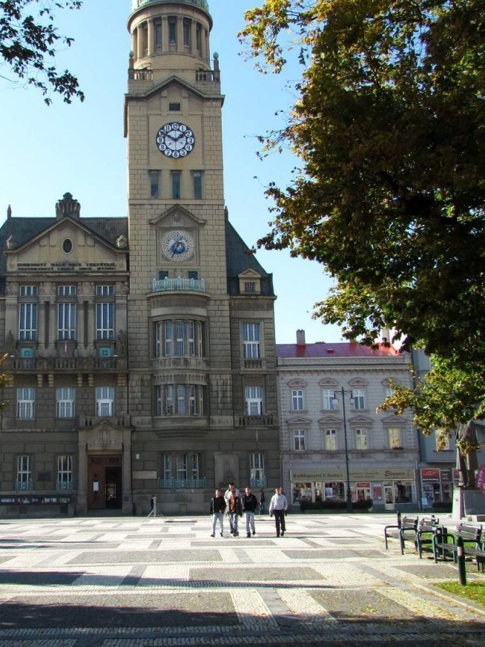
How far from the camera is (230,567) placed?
19.0 metres

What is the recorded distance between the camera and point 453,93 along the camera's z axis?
10568mm

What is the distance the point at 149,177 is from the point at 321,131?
4714 centimetres

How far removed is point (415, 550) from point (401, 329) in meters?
11.8

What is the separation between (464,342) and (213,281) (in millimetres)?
44785

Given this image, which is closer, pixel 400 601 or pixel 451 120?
pixel 451 120

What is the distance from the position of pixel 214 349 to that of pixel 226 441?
6.06m

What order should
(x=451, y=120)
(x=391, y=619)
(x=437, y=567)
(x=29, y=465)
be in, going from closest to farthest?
(x=451, y=120), (x=391, y=619), (x=437, y=567), (x=29, y=465)

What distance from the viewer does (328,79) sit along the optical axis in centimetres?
1148

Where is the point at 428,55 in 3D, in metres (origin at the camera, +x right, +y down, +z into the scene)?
(2.24, -3.27, 10.41)

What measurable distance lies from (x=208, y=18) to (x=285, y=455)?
3222 cm

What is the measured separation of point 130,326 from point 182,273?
5.04 meters

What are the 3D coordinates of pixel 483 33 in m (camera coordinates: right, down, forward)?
(2.64, -3.20, 9.47)

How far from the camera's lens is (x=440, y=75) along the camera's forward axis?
11.2 m

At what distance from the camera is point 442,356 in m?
14.0

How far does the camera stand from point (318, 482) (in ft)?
199

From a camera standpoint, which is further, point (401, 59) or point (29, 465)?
point (29, 465)

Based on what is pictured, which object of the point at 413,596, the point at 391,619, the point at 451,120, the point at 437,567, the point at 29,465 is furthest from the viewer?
the point at 29,465

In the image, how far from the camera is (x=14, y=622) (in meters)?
12.2

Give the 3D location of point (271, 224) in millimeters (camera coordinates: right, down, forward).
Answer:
(430, -1538, 13093)

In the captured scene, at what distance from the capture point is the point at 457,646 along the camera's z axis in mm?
10560

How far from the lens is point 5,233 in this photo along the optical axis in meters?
59.1

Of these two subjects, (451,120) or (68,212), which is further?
(68,212)
